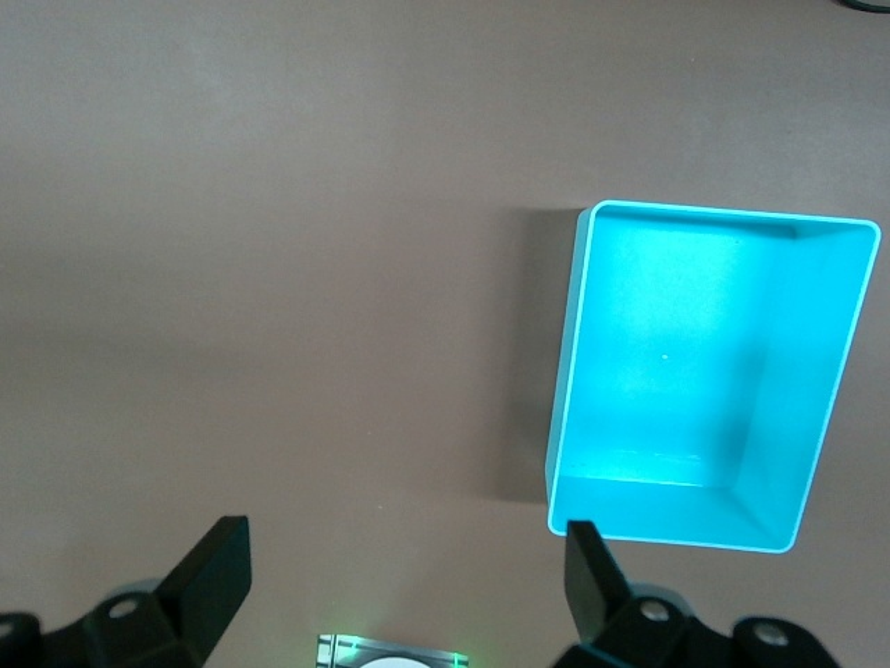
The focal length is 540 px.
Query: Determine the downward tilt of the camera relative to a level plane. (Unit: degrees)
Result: 75°
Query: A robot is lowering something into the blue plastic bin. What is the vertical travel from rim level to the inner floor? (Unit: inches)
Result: 4.1in
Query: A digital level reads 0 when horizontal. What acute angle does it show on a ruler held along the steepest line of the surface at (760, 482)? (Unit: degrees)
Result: 88°
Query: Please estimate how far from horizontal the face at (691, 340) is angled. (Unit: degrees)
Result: 1°
